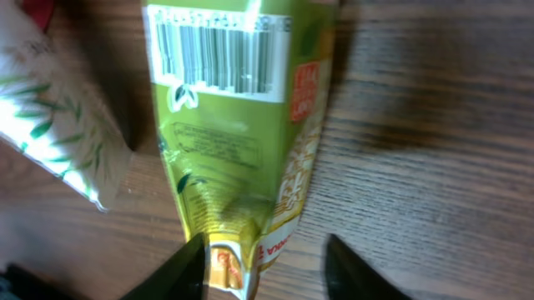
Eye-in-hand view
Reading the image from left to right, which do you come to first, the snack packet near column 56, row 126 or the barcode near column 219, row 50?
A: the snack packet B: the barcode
A
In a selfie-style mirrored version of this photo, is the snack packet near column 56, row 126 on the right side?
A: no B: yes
B
